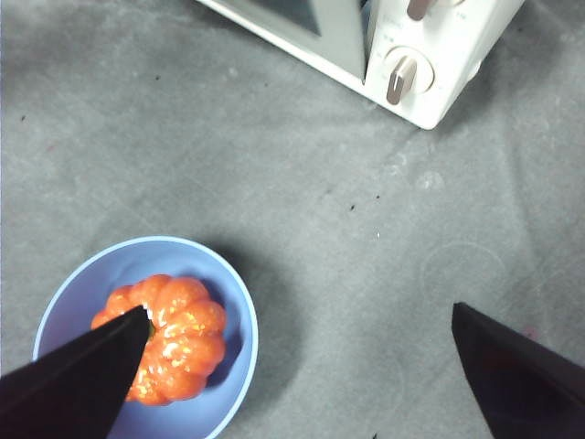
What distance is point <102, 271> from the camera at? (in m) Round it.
It's roughly 0.28 meters from the lens.

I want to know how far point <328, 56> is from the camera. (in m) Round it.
Around 0.33 meters.

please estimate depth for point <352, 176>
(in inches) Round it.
Looks like 13 inches.

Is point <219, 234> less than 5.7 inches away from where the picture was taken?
no

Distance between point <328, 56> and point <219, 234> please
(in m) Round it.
Somewhere around 0.17 meters.

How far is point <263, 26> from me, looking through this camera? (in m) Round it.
Point <263, 26> sits about 0.35 meters away.

